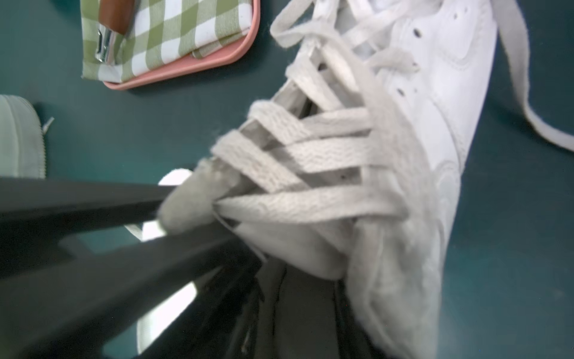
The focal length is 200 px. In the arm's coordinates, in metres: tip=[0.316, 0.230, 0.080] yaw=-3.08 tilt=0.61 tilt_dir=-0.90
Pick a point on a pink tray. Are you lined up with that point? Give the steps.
Pink tray: pixel (188, 65)
Going straight down, the gripper lands at: (323, 247)
Gap right in the image ~ -0.127 m
Gap up in the image ~ 0.152 m
Image right, in the arm's axes = (cos(yaw), sin(yaw)) = (cos(-3.08), sin(-3.08)) = (-0.998, -0.062)
Image up, in the arm's axes = (-sin(yaw), cos(yaw)) = (0.062, -0.998)
Move = gap right * image right + gap up * image up = -0.127 * (-0.998, -0.062) + 0.152 * (0.062, -0.998) = (0.136, -0.144) m
New position = tip + move = (0.316, 0.230) + (0.136, -0.144) = (0.452, 0.086) m
Length of the move = sqrt(0.136**2 + (-0.144)**2) = 0.198 m
Lined up (within 0.02 m)? 0.198 >= 0.02, so no
